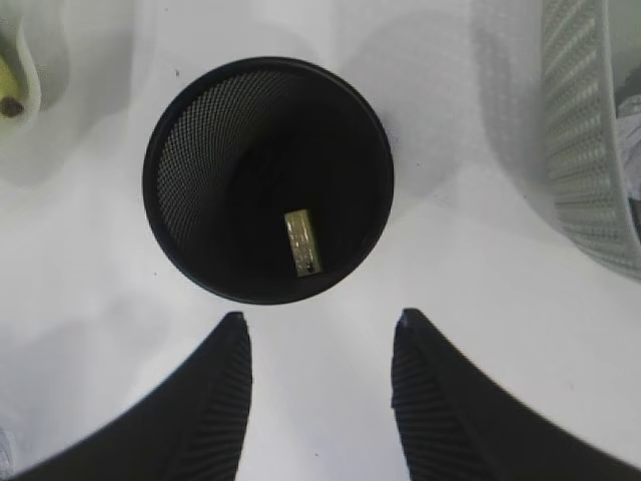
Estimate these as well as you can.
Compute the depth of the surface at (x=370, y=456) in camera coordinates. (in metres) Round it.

0.25

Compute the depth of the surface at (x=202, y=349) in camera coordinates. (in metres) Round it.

0.10

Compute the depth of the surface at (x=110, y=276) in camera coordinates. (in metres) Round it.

0.27

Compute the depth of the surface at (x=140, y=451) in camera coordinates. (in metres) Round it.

0.07

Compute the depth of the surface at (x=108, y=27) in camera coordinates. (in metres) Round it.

0.28

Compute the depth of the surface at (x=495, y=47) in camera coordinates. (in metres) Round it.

0.26

